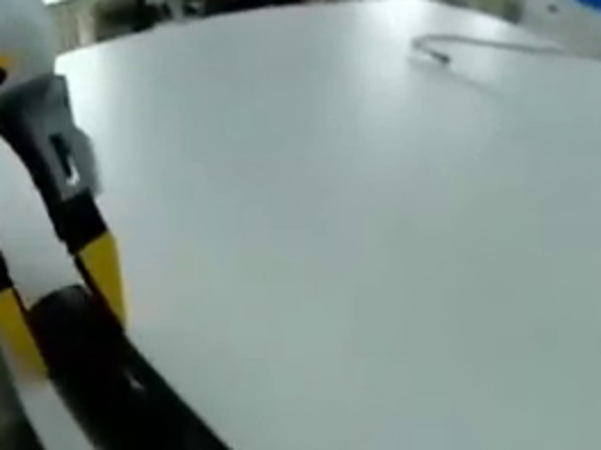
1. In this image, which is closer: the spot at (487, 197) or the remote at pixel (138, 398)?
That would be the remote at pixel (138, 398).
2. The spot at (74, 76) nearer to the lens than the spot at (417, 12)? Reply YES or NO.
YES
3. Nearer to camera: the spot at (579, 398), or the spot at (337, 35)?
It's the spot at (579, 398).
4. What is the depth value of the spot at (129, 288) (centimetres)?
Maybe 26.2 cm.
